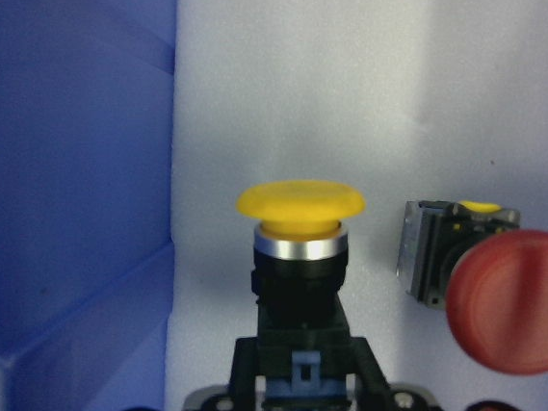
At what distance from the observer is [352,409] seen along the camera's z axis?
5.23 inches

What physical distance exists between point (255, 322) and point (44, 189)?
0.122m

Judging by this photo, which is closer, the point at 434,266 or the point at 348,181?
the point at 434,266

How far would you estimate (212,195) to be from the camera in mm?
196

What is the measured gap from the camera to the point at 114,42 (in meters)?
0.134

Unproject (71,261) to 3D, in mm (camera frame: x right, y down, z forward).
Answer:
(-54, 15, 119)

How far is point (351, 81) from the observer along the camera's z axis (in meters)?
0.186

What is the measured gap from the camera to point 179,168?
0.638 feet

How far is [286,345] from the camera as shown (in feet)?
0.435

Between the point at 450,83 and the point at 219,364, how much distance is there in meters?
0.158

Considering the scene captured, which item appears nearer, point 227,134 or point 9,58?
point 9,58

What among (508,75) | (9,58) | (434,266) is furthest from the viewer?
(508,75)

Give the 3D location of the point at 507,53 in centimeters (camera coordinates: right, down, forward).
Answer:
(9.3, -6.1, 18.0)

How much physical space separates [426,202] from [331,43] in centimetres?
7.5

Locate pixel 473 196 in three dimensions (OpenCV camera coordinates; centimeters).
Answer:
(8.3, -0.4, 18.8)

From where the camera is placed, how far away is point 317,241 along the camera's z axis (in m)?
0.134

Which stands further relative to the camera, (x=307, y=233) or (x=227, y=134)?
(x=227, y=134)

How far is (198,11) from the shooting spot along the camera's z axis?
185 mm

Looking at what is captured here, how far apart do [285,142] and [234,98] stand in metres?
0.029

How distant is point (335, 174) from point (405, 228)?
3.7 cm

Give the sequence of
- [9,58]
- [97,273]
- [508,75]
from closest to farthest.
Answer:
[9,58], [97,273], [508,75]

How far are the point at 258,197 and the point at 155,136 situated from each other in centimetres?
6.0

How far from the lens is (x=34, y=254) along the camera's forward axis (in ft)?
0.336
